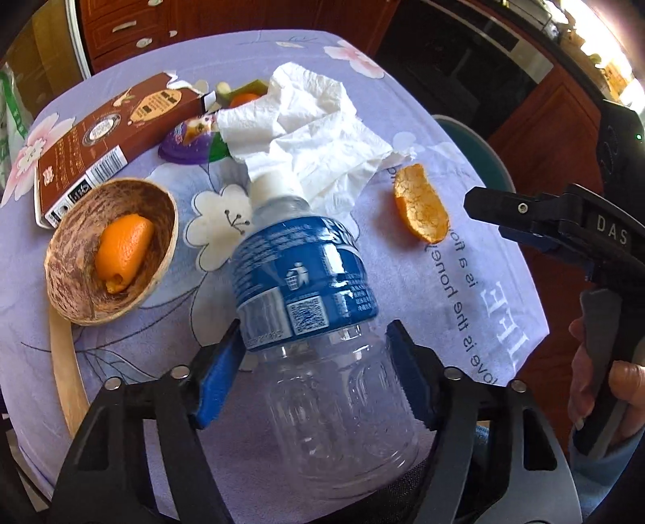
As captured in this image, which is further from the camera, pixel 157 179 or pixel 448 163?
pixel 448 163

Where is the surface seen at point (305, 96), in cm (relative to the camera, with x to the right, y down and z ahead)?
(-0.8, -14.2, 17.9)

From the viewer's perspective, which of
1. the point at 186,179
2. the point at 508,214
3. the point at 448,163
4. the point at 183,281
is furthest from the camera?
the point at 448,163

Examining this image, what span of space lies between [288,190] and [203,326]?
9.2 centimetres

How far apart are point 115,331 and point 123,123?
0.562 feet

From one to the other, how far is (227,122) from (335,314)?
146 millimetres

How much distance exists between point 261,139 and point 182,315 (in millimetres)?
136

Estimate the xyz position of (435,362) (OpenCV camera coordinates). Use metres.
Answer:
(0.046, 0.038, 0.080)

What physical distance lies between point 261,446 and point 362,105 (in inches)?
12.84

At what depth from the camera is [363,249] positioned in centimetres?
17.3

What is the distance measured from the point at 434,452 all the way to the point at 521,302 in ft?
0.81

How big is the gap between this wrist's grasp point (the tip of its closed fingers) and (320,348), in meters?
0.04

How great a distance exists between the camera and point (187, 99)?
0.522 feet

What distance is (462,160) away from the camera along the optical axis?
25.0cm

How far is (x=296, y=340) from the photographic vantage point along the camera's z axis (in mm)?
89

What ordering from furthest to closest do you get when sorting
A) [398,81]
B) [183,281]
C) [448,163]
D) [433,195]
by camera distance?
[398,81], [448,163], [433,195], [183,281]

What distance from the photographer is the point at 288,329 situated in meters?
0.09

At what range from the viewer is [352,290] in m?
0.10

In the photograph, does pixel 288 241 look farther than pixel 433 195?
No

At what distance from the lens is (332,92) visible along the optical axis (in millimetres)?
179

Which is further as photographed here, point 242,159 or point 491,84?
point 491,84

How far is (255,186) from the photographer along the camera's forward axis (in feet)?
0.39

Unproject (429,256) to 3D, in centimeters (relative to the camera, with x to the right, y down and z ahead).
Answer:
(9.2, -0.5, 18.4)

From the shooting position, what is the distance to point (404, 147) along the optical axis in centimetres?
22.7

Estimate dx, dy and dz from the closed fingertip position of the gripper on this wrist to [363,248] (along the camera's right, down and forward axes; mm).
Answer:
(34, -44, 43)

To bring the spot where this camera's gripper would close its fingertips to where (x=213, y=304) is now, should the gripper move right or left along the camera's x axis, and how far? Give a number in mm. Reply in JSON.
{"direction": "left", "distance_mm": 61}

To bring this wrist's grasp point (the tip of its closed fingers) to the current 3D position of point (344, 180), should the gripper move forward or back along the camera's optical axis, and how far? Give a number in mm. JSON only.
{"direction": "forward", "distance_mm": 29}
